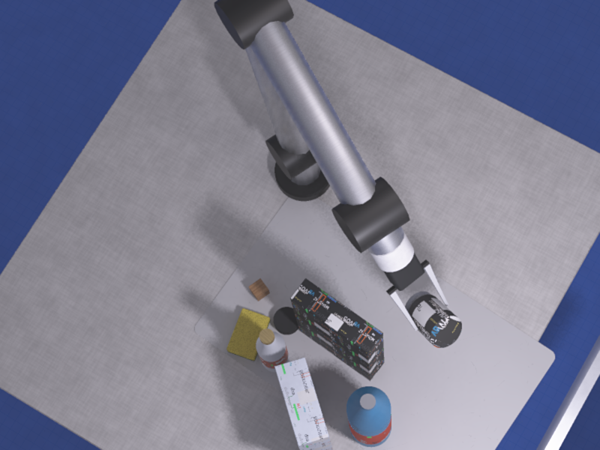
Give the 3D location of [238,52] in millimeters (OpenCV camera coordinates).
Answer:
(-142, -394, 3413)

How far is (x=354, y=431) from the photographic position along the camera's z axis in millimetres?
3014

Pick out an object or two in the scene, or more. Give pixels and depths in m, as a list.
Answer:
- bottle (369, 416): 2.883 m
- box (303, 406): 2.954 m

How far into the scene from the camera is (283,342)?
306.4 cm

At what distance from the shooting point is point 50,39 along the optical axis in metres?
4.185

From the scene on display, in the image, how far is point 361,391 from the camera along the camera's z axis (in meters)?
2.919

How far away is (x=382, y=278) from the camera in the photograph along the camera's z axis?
323.9 cm

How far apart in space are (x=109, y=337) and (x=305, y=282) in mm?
539

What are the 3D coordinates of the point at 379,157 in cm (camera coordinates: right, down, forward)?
(17.8, -15.1, 332.1)

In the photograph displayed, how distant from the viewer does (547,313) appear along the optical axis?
319.7 centimetres

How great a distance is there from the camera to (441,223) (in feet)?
10.722

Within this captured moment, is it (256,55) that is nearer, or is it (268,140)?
(256,55)

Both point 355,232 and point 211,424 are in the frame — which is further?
point 211,424

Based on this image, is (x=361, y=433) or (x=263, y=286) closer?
(x=361, y=433)

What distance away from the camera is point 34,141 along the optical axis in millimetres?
4101

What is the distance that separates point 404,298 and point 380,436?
0.342 m

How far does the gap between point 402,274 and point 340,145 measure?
29.4 cm

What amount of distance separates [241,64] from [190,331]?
0.628m
